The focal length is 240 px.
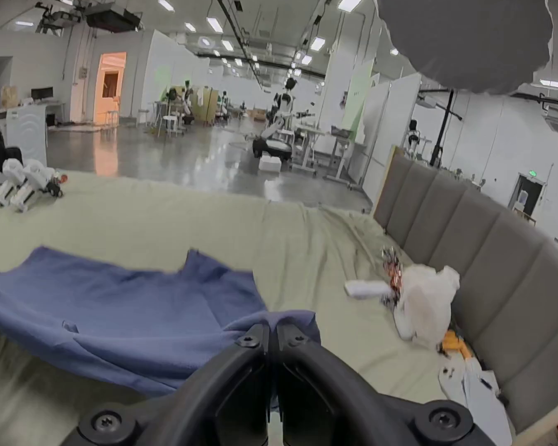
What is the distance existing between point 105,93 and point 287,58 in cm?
578.8

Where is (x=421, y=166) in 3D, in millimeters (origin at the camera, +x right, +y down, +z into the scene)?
(558, -221, 796)

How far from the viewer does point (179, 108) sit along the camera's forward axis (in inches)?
214.54

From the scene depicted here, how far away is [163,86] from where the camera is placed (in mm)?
5819

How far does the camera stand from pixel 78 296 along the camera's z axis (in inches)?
14.36

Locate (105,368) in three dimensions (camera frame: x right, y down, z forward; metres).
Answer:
(-0.249, 0.209, 0.235)

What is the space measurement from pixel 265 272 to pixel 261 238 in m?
0.163

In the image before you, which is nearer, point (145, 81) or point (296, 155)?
point (296, 155)

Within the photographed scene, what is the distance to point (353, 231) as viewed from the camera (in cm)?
89.7

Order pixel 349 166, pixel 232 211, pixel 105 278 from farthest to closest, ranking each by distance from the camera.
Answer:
pixel 349 166
pixel 232 211
pixel 105 278

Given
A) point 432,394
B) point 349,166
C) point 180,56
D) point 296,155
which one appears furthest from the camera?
point 180,56

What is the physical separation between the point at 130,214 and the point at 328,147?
493.6cm

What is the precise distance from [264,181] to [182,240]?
2408 millimetres

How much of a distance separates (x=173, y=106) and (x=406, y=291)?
6496 mm

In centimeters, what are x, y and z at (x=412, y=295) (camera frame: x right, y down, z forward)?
(31.3, 17.0, 48.1)

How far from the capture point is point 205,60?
6.017 meters

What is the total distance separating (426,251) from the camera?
712mm

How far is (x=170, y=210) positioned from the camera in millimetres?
794

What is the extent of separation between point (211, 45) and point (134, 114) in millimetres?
3224

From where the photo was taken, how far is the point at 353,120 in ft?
11.200

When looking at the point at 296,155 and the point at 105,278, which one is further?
the point at 296,155

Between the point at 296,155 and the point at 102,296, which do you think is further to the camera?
the point at 296,155

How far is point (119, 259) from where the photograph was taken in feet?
1.662
